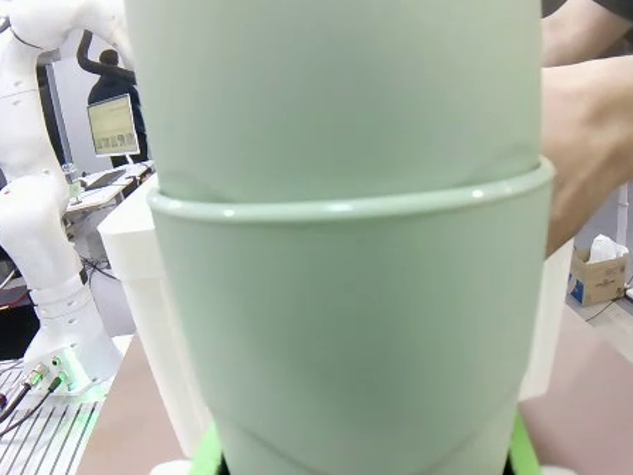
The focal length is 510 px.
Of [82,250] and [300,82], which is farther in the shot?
[82,250]

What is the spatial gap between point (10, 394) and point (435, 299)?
1.050 m

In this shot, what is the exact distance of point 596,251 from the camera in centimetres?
210.6

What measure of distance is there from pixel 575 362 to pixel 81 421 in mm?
768

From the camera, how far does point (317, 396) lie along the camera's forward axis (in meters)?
0.076

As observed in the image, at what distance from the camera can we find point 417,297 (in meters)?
0.069

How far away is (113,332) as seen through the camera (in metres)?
2.472

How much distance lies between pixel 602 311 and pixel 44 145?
7.323ft

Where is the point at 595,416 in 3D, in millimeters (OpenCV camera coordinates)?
(262, 165, 405)

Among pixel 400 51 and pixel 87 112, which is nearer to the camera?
pixel 400 51

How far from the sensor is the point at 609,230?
2839 mm

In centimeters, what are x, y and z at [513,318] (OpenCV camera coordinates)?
(3.2, 1.3, 7.9)

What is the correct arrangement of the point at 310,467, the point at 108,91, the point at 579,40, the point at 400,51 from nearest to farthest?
the point at 400,51, the point at 310,467, the point at 579,40, the point at 108,91

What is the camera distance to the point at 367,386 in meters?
0.074

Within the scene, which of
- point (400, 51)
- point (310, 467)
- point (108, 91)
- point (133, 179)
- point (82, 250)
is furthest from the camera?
point (108, 91)

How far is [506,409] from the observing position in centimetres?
8.7

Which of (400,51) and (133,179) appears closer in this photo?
(400,51)

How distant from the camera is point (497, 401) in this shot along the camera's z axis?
0.084 m

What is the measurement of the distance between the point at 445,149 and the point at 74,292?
35.42 inches

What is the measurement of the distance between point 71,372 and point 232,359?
35.11 inches

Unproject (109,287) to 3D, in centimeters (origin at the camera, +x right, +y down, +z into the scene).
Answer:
(-108.7, 24.9, 250.4)

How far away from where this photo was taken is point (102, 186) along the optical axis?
9.080 feet

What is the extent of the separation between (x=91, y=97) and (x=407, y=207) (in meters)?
3.663
